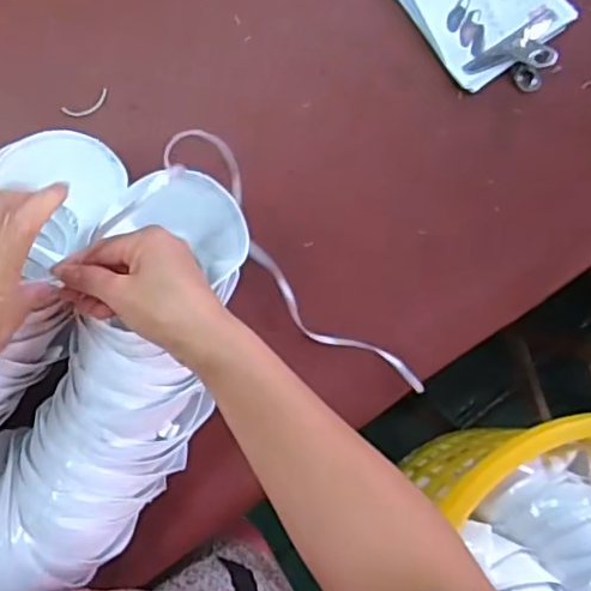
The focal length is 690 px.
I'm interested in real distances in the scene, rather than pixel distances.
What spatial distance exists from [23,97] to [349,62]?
32.8 centimetres

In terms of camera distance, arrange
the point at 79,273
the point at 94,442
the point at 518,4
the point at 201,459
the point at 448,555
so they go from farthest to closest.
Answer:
the point at 518,4 > the point at 201,459 > the point at 94,442 > the point at 79,273 > the point at 448,555

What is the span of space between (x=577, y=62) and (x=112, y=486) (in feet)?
2.077

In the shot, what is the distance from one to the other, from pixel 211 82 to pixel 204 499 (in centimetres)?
40.2

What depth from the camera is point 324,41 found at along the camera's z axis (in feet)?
2.295

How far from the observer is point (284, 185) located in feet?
2.260

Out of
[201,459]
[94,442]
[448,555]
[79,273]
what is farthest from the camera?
[201,459]

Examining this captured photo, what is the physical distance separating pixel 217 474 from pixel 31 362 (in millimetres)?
206

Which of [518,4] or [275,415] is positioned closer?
[275,415]

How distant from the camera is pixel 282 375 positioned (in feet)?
1.432

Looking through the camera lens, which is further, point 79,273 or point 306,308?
point 306,308

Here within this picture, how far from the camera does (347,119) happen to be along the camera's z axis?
0.702 m

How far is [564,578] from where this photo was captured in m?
0.694

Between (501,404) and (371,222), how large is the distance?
821 mm

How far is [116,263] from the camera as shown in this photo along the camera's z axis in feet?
1.594

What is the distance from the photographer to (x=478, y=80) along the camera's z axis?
0.728m

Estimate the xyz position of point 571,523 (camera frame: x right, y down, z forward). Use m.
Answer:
(0.254, 0.210, 0.685)

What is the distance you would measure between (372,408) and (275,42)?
378 mm

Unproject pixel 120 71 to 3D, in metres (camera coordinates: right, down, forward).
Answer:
(-0.171, -0.219, 0.654)

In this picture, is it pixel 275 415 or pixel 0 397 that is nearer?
pixel 275 415

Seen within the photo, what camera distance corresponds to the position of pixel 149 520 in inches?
24.41

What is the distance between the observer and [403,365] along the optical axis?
27.07 inches

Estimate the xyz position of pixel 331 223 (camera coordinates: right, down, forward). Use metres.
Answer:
(0.035, -0.072, 0.696)
